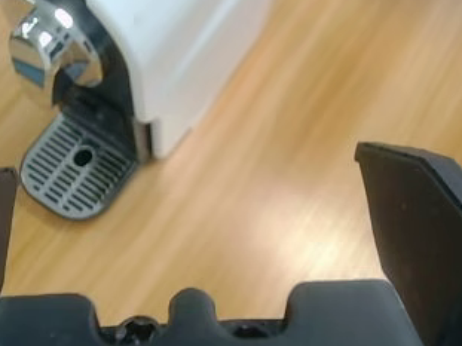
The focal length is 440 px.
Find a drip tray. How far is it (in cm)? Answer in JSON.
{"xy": [73, 171], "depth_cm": 36.5}
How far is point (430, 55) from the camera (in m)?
0.444
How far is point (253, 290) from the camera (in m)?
0.373
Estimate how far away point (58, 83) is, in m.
0.245
